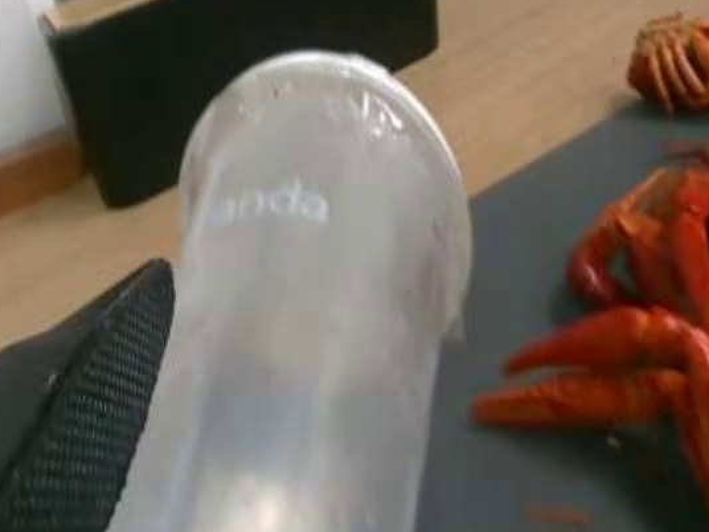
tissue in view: no
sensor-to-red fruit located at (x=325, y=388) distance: not in the image
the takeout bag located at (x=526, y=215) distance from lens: no takeout bag visible
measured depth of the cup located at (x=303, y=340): 13.9 cm
